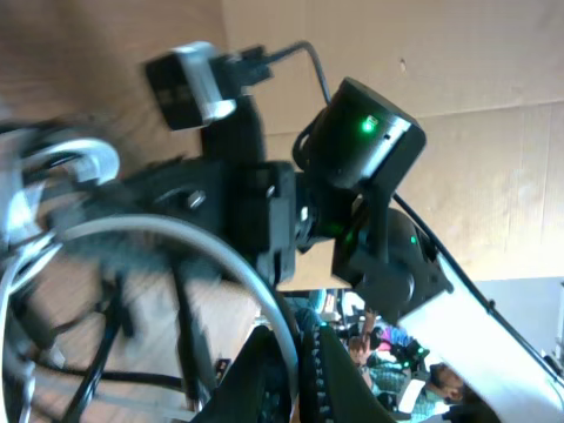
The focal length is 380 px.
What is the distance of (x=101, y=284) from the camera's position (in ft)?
1.31

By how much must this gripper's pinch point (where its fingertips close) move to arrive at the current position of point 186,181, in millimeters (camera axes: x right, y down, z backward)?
(-50, -49, -95)

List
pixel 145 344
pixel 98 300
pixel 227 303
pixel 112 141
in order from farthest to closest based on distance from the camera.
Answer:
pixel 227 303 > pixel 145 344 > pixel 112 141 > pixel 98 300

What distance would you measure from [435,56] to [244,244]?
738 mm

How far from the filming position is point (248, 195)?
0.649 feet

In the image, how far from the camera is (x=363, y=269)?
262 millimetres

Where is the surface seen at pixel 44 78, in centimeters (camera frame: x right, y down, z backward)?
(-21.0, -11.8, -34.2)

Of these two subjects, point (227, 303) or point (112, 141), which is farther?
point (227, 303)

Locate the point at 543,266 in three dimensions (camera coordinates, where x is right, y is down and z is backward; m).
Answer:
(0.619, 0.129, -0.872)

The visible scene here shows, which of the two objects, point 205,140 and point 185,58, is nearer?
point 185,58

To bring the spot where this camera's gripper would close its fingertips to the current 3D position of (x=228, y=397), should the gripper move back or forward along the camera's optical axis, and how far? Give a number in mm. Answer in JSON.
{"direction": "back", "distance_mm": 34}

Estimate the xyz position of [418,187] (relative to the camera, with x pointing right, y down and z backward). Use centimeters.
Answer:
(31.3, -5.5, -86.1)

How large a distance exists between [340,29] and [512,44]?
342 millimetres

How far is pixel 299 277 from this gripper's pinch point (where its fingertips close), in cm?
90.4

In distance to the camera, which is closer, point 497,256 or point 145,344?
point 145,344

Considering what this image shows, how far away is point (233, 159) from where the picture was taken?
8.79 inches

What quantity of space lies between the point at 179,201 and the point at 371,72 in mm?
715

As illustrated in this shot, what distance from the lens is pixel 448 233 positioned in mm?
884

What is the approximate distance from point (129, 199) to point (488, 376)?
30.0 cm

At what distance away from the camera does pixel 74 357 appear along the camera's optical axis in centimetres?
35.4

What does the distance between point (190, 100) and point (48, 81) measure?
0.22 m

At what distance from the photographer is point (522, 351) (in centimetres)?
29.9

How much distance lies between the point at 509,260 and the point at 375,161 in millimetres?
812

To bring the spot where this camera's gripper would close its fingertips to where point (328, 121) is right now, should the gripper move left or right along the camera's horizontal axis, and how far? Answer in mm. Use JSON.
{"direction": "right", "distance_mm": 27}

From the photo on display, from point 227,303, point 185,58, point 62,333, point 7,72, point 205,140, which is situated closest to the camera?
point 185,58

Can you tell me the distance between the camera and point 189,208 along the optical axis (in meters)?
0.19

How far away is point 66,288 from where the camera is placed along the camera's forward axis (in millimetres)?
350
